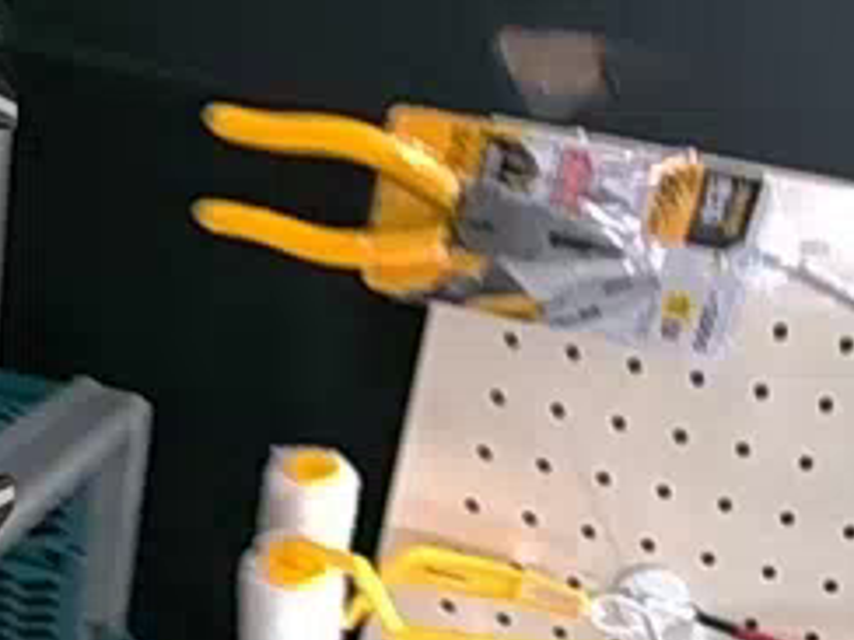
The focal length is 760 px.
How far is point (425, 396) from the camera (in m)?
0.373
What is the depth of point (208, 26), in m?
0.414
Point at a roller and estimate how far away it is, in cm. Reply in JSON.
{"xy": [299, 620], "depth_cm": 30.3}
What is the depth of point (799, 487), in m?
0.356
